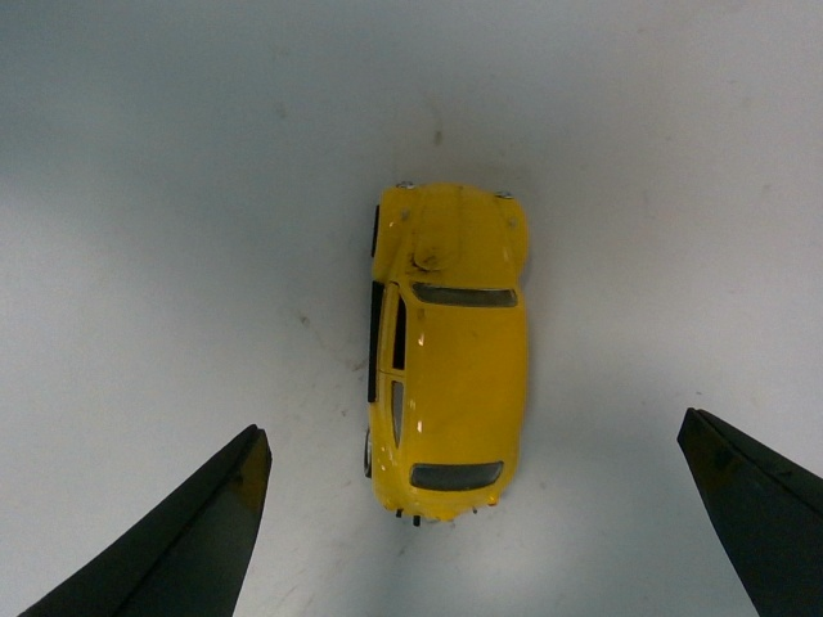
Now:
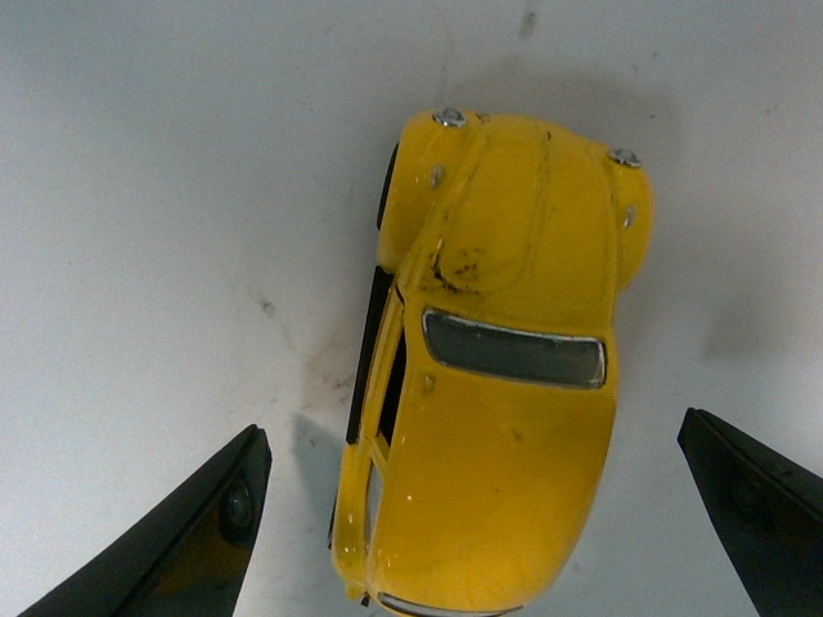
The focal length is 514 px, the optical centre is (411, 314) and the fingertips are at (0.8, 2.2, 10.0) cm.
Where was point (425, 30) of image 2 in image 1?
[381, 147]
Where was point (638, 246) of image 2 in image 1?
[521, 240]
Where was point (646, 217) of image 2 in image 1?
[522, 224]
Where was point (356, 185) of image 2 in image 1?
[353, 237]
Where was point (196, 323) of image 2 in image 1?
[258, 334]
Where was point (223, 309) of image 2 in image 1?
[275, 325]
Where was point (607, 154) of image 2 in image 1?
[494, 194]
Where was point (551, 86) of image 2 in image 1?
[455, 167]
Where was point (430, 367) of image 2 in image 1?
[420, 305]
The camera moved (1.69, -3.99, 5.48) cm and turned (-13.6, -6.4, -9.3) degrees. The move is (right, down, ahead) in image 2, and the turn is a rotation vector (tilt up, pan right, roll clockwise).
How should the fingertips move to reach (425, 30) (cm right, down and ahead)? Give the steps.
In image 1: (381, 147)
Lens distortion: small
Without the rotation = (381, 147) rotated by (13.6, 6.4, 9.3) degrees = (480, -1)
Parallax in x = 480 - 425 = 55 px
Pixels from centre = 480 - 411 = 69 px
Depth = (focal length * move right - pixels from centre * move ahead) / parallax = (514 * 1.69 - 69 * 5.48) / 55 = (868.66 - 378.12) / 55 = 490.54 / 55 = 8.9 cm
Right of the camera = (x - centre x) * depth / focal length = (425 - 411) * 8.9 / 514 = 0.2 cm
Down from the camera = (y - centre y) * depth / focal length = (30 - 314) * 8.9 / 514 = -4.9 cm
From the fingertips = (right, down, depth) - fingertips = (0.2, -4.9, 8.9) - (0.8, 2.2, 10.0) = (-0.6, -7.1, -1.1) cm
Is that point where the fingertips would close? no
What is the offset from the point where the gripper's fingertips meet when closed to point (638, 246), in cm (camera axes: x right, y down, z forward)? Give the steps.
In image 1: (521, 240)
Lens distortion: small
Without the rotation = (521, 240) rotated by (13.6, 6.4, 9.3) degrees = (614, 130)
Parallax in y = 130 - 246 = -116 px
Pixels from centre = 130 - 314 = -184 px
Depth = (focal length * move down - pixels from centre * move ahead) / parallax = (514 * (-3.99) - (-184) * 5.48) / (-116) = (-2050.86 - (-1008.32)) / (-116) = -1042.54 / (-116) = 9.0 cm
Right of the camera = (x - centre x) * depth / focal length = (638 - 411) * 9.0 / 514 = 4.0 cm
Down from the camera = (y - centre y) * depth / focal length = (246 - 314) * 9.0 / 514 = -1.2 cm
From the fingertips = (right, down, depth) - fingertips = (4.0, -1.2, 9.0) - (0.8, 2.2, 10.0) = (3.2, -3.4, -1.0) cm
Is that point where the fingertips would close? no
